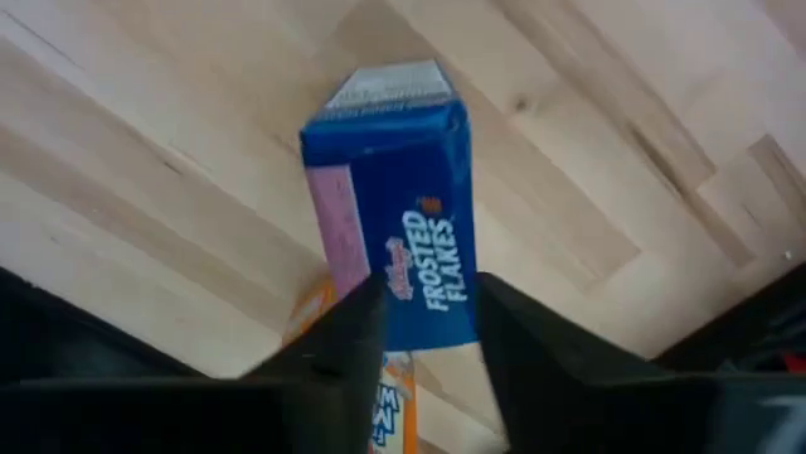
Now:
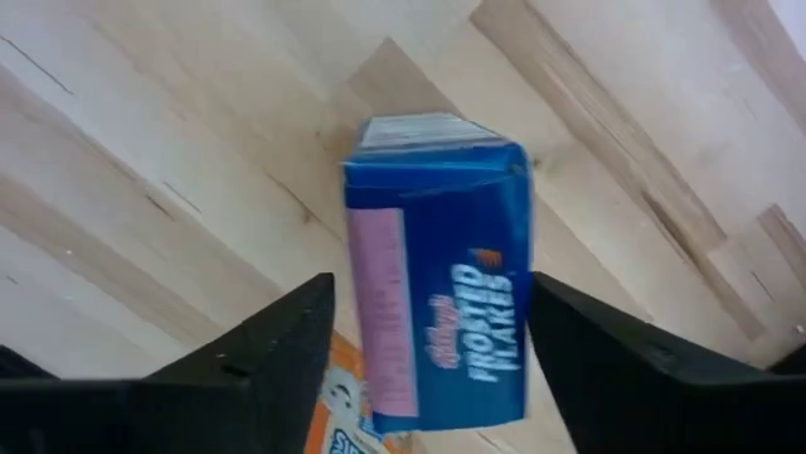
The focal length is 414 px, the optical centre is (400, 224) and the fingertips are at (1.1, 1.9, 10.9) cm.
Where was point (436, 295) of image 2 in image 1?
[391, 239]
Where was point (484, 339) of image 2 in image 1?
[434, 275]
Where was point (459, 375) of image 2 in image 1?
[415, 305]
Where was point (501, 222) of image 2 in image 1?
[442, 173]
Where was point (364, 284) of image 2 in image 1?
[328, 231]
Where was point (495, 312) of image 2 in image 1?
[441, 251]
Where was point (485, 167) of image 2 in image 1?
[424, 126]
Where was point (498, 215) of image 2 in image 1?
[438, 166]
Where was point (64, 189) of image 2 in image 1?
[86, 156]
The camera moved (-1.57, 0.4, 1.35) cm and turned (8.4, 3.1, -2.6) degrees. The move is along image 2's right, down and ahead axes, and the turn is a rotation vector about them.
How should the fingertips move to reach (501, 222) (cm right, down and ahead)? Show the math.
In image 1: (442, 173)
Lens distortion: small
With the camera's turn undone = (442, 173) rotated by (-8.4, -3.1, 2.6) degrees = (420, 235)
Disparity in x = 420 - 501 = -81 px
Pixels from centre = 420 - 400 = 20 px
Depth = (focal length * move right - pixels from centre * move ahead) / disparity = (414 * (-1.57) - 20 * 1.35) / (-81) = (-649.98 - 27) / (-81) = -676.98 / (-81) = 8.4 cm
Right of the camera = (x - centre x) * depth / focal length = (501 - 400) * 8.4 / 414 = 2.0 cm
Down from the camera = (y - centre y) * depth / focal length = (222 - 224) * 8.4 / 414 = 0.0 cm
From the fingertips = (right, down, depth) - fingertips = (2.0, 0.0, 8.4) - (1.1, 1.9, 10.9) = (0.9, -1.9, -2.5) cm
Would closing now pinch that exact spot? no
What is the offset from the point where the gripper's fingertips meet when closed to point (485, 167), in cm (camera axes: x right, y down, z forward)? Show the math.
In image 1: (424, 126)
Lens distortion: small
With the camera's turn undone = (424, 126) rotated by (-8.4, -3.1, 2.6) degrees = (404, 189)
Disparity in x = 404 - 485 = -81 px
Pixels from centre = 404 - 400 = 4 px
Depth = (focal length * move right - pixels from centre * move ahead) / disparity = (414 * (-1.57) - 4 * 1.35) / (-81) = (-649.98 - 5.4) / (-81) = -655.38 / (-81) = 8.1 cm
Right of the camera = (x - centre x) * depth / focal length = (485 - 400) * 8.1 / 414 = 1.7 cm
Down from the camera = (y - centre y) * depth / focal length = (167 - 224) * 8.1 / 414 = -1.1 cm
From the fingertips = (right, down, depth) - fingertips = (1.7, -1.1, 8.1) - (1.1, 1.9, 10.9) = (0.6, -3.0, -2.8) cm
Would closing now pinch that exact spot? no
